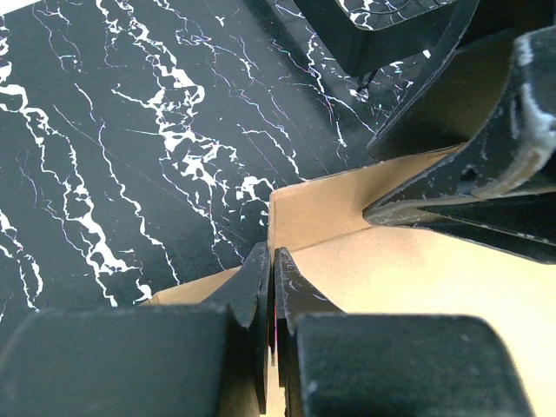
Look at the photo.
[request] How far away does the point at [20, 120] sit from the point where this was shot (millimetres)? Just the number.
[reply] 314
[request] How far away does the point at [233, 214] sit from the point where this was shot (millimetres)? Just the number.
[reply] 279
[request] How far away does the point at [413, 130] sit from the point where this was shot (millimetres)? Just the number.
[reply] 152
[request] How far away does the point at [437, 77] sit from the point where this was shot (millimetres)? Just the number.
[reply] 120
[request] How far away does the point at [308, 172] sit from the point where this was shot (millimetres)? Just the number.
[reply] 292
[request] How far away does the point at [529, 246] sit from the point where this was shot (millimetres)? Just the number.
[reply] 128
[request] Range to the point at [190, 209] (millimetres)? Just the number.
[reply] 281
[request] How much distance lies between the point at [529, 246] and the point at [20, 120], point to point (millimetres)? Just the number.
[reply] 398
